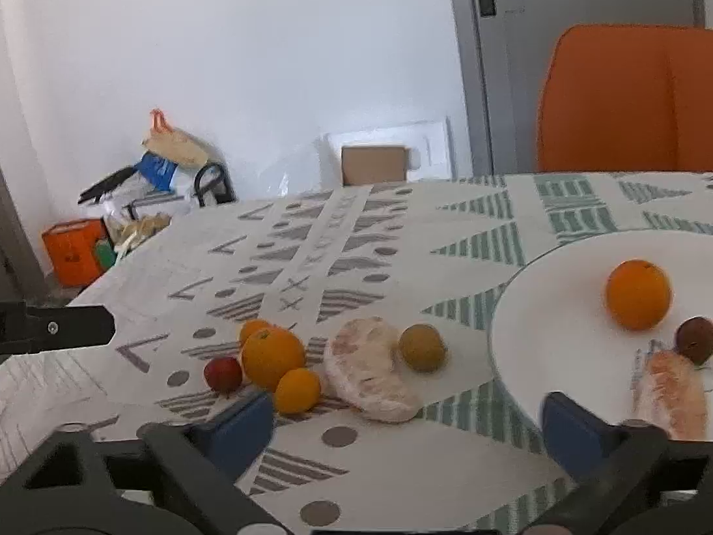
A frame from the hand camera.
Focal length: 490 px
Measured horizontally, which is nearer the left border of the photo: the red fruit @ (223, 373) or the yellow-green fruit @ (422, 347)?
Answer: The red fruit.
Cropping steadily from the left border, which object starts losing pixels first: the dark brown fruit @ (695, 339) or the red fruit @ (223, 373)?
Answer: The red fruit.
